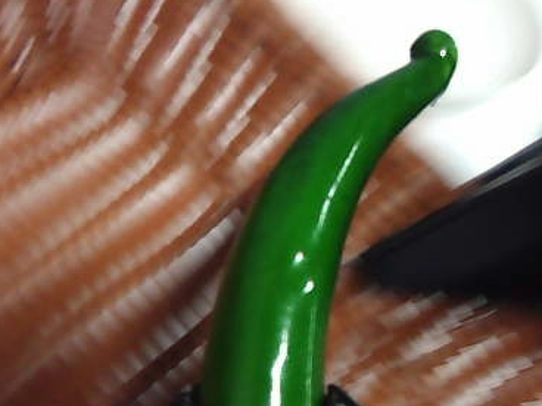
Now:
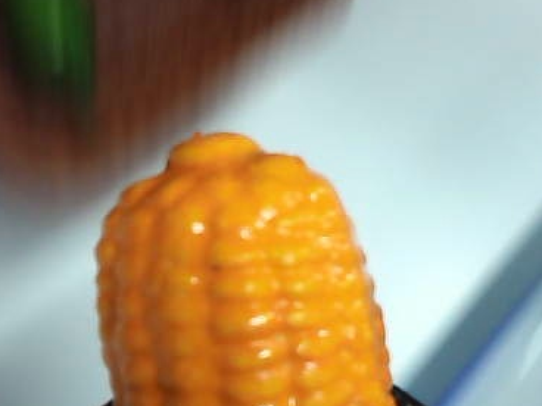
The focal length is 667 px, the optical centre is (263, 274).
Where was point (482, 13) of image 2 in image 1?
out of view
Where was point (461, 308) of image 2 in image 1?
out of view
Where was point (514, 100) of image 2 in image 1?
out of view
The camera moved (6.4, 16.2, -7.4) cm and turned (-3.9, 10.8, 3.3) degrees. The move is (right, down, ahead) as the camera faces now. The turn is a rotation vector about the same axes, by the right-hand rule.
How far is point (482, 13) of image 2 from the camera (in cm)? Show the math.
Same point in image 1: out of view, so can't triangulate
Depth by eye ~ 52.6 cm
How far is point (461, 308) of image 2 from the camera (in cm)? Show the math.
Same point in image 1: out of view, so can't triangulate
Depth by eye ~ 42.4 cm
